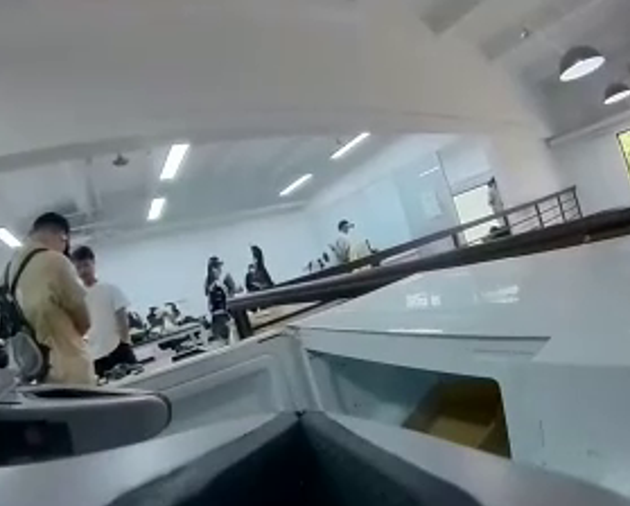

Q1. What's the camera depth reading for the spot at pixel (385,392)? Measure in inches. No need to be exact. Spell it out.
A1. Twenty inches

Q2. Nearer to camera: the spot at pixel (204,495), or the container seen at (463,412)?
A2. The spot at pixel (204,495)

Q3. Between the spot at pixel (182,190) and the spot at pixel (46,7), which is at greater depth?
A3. The spot at pixel (182,190)

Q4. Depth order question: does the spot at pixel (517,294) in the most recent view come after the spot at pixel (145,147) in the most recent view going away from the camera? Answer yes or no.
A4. No

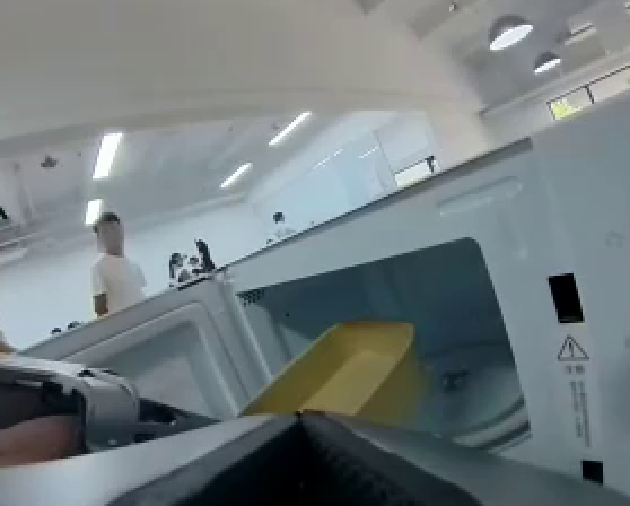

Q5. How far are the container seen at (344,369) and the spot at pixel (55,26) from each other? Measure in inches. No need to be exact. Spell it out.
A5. One hundred eight inches

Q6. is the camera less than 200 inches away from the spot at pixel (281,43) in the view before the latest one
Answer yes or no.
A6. Yes

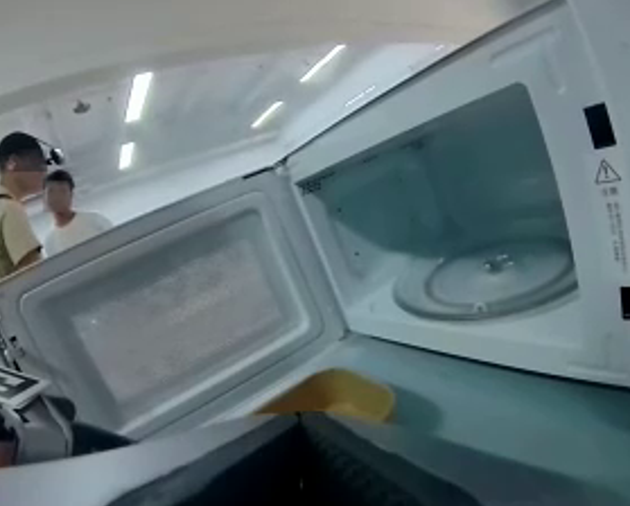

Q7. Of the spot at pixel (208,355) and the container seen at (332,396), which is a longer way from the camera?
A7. The spot at pixel (208,355)

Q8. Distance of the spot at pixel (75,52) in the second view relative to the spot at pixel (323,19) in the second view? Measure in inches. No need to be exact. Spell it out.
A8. One hundred eight inches

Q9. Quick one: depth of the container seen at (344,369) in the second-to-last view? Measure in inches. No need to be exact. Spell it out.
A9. Thirteen inches

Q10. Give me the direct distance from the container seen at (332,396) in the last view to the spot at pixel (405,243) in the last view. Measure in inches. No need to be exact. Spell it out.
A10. Eleven inches

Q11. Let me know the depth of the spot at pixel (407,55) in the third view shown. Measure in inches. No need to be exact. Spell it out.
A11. One hundred eighty-eight inches

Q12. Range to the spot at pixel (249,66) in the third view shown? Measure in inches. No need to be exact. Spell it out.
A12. One hundred seventy-five inches

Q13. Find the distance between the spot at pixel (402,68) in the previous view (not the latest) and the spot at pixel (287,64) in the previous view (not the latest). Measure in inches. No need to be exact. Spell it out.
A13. Eighty-two inches

